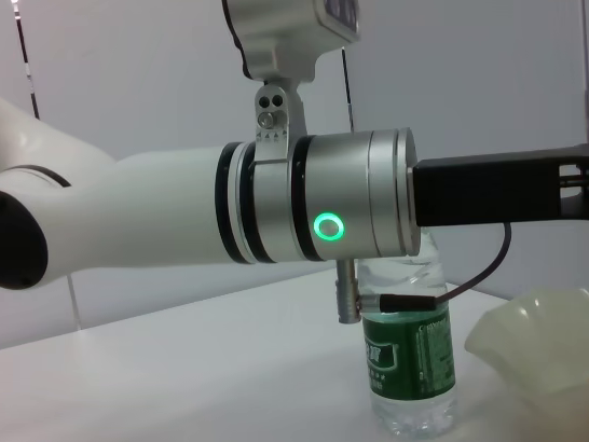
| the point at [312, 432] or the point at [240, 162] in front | The point at [240, 162]. |
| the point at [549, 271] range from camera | 0.63 metres. |
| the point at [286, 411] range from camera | 0.51 metres. |
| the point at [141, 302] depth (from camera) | 0.84 metres. |
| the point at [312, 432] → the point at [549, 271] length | 0.31 metres. |
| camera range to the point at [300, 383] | 0.55 metres. |
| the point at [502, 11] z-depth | 0.62 metres. |
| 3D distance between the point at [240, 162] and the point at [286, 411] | 0.25 metres. |
